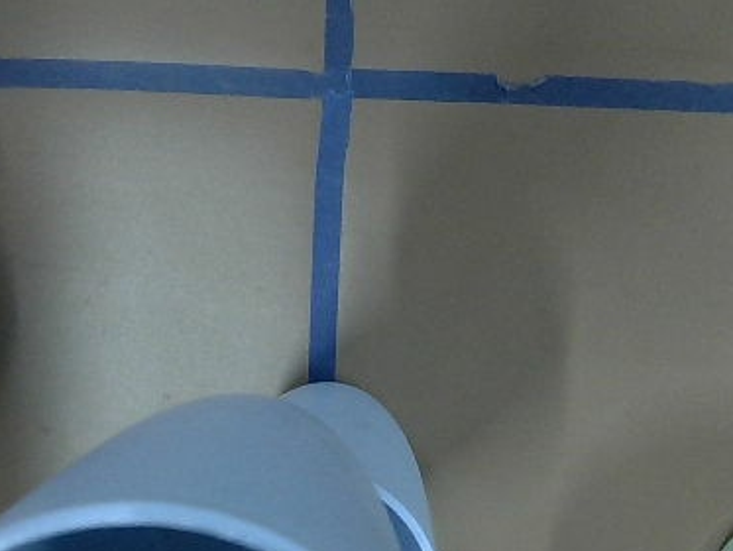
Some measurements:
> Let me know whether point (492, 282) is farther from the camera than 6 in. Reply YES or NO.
YES
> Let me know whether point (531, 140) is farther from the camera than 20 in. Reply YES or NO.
NO
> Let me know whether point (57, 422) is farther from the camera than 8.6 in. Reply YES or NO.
YES
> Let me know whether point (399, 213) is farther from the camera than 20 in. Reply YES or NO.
NO
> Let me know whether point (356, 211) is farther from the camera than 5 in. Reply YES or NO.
YES
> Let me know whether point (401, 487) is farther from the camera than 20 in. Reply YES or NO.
NO
